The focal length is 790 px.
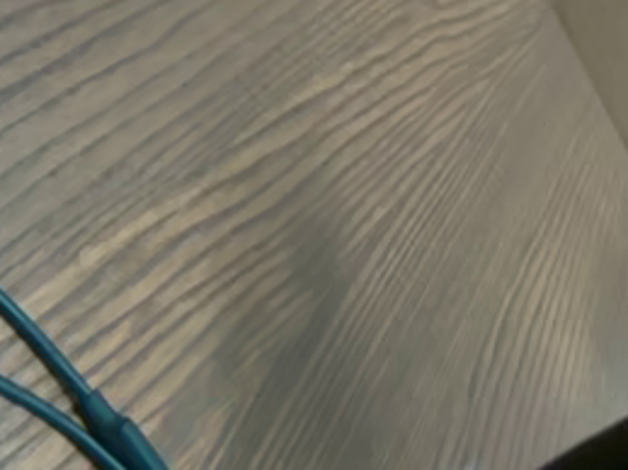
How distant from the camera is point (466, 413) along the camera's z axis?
15.08 inches

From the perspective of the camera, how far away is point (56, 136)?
0.860 ft

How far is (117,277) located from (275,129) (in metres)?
0.12

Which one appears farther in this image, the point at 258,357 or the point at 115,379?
the point at 258,357

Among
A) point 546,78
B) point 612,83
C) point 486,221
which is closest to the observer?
point 486,221

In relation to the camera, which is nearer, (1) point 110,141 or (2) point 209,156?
(1) point 110,141

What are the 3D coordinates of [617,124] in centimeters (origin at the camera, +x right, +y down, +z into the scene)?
(30.7, -11.1, 77.8)

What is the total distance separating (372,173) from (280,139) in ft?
0.21

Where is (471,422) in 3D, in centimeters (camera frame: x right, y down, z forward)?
(7.9, 9.4, 38.1)

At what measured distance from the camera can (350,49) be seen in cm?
42.4

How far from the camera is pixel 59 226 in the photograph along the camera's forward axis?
0.820 ft

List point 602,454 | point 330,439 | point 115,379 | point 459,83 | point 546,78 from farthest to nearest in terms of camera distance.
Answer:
point 546,78 → point 459,83 → point 330,439 → point 115,379 → point 602,454

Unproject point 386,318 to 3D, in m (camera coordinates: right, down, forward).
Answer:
(0.034, 0.039, 0.360)

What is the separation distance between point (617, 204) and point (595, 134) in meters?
0.07

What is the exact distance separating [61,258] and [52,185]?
0.02 metres

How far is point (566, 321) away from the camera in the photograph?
51.5 centimetres

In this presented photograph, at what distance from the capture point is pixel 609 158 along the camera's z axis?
2.382 feet

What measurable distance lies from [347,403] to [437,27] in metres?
0.30

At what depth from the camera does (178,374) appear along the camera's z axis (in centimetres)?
26.1

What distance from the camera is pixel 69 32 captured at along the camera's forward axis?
28.3 centimetres

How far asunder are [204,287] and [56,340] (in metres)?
0.06

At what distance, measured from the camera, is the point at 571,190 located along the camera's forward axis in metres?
0.61

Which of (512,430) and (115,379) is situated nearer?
(115,379)
